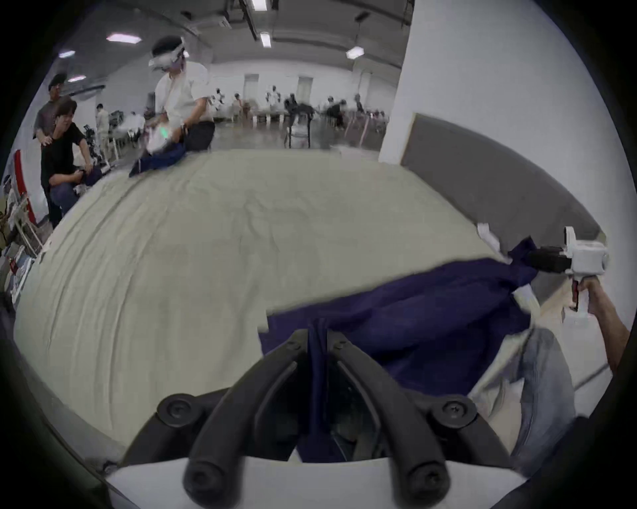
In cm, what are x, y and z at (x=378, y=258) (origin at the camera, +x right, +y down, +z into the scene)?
(12.2, 0.6, 37.3)

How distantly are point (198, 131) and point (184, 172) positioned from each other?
1.912 ft

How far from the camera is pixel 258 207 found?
1.444ft

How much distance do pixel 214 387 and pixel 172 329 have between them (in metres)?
0.10

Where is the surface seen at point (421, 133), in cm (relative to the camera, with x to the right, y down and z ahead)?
(58.5, -69.9, 83.2)

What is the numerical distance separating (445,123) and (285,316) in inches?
43.03

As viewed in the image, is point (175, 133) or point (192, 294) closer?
point (192, 294)

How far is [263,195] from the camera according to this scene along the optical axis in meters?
0.49

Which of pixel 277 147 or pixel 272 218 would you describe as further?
pixel 277 147

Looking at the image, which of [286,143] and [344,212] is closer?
[344,212]

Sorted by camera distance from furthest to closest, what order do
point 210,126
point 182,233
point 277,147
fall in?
point 277,147, point 210,126, point 182,233

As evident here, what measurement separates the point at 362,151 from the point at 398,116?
2.30 metres

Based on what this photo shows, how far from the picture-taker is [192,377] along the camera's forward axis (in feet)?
0.55

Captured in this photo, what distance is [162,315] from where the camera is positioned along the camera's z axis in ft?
0.69

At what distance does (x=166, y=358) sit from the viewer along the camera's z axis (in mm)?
171

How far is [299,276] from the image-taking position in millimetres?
311

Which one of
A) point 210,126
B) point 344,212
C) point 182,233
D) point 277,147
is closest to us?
point 182,233

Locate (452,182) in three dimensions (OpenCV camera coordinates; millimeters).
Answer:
(637, -346, 711)

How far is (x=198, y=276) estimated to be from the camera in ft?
0.90

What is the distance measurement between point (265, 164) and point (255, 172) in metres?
0.10

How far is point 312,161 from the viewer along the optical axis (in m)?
0.78

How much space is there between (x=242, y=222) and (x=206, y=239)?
0.09 meters

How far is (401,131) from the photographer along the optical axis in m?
1.15
